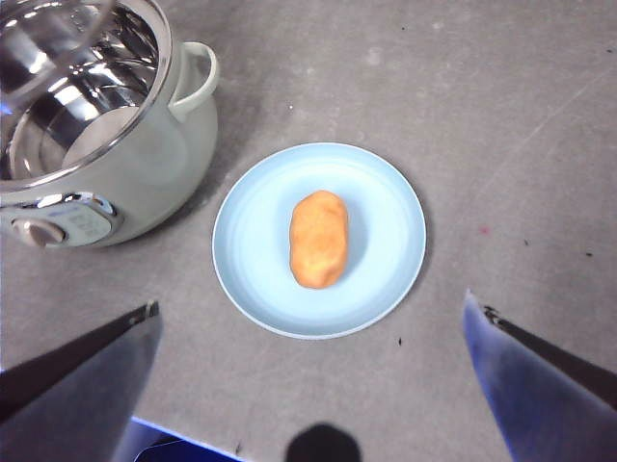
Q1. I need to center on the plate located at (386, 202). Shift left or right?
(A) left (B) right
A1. (B) right

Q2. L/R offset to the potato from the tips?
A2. 4 mm right

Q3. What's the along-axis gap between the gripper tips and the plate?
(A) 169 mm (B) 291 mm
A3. (B) 291 mm

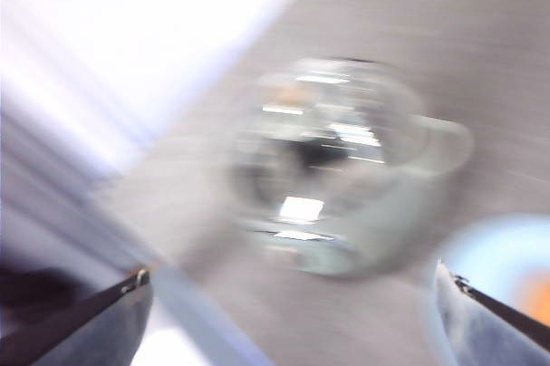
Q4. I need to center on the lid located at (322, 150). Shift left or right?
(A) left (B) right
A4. (B) right

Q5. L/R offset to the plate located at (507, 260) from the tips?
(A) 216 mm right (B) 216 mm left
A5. (A) 216 mm right

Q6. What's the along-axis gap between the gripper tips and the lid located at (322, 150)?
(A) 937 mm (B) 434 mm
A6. (B) 434 mm

